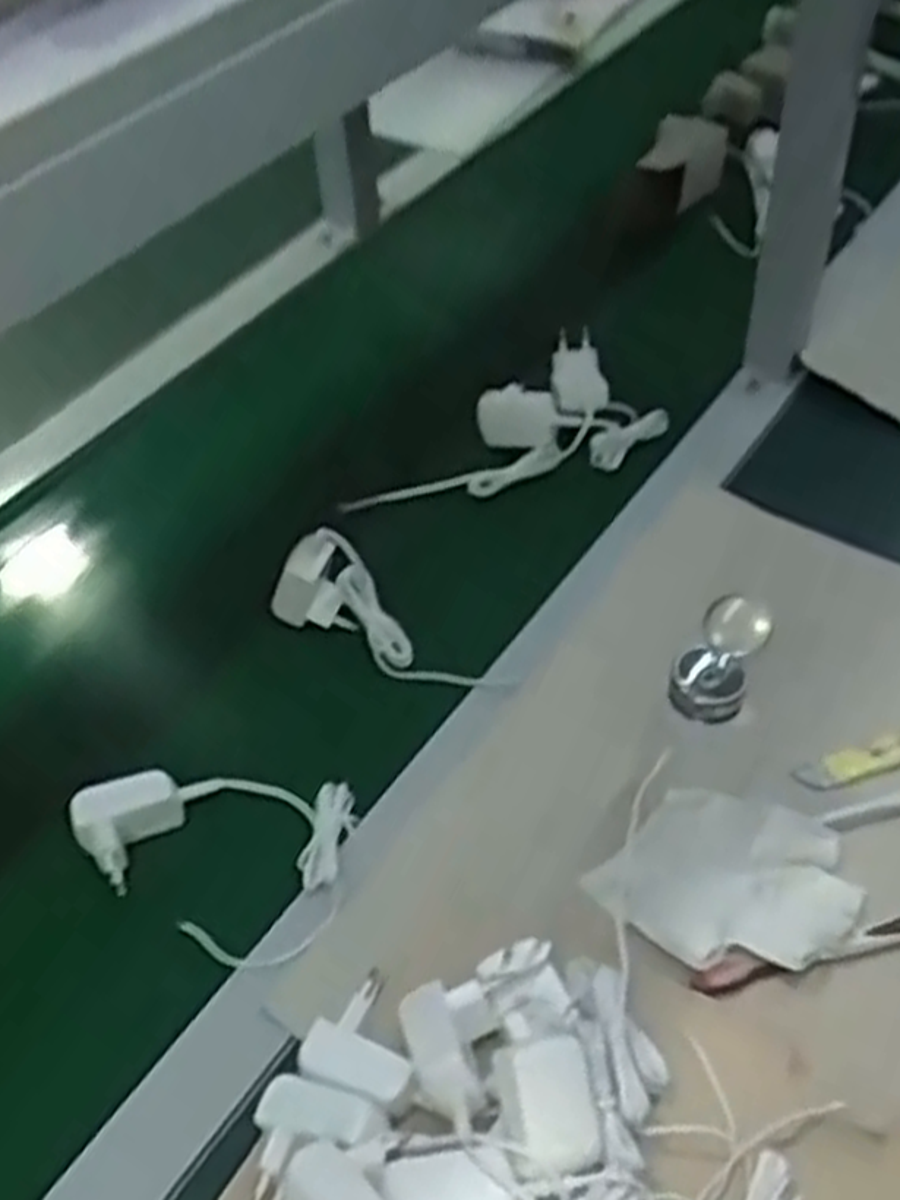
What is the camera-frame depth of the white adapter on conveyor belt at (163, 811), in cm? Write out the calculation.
Edge pixels: (70, 822), (357, 822)
Real span parallel to the image plane ≈ 16.4 cm
Span in pixels = 357 − 70 = 287 px
Focal length ≈ 1170 px
Distance = focal length × real span ÷ span in pixels = 1170 × 16.4 ÷ 287 = 66.9 cm
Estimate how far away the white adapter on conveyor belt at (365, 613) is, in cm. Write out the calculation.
Edge pixels: (318, 528), (508, 689)
Real span parallel to the image plane ≈ 16.5 cm
Span in pixels = √((508 − 318)² + (689 − 528)²) = 249 px
Distance = focal length × real span ÷ span in pixels = 1170 × 16.5 ÷ 249 = 77.5 cm
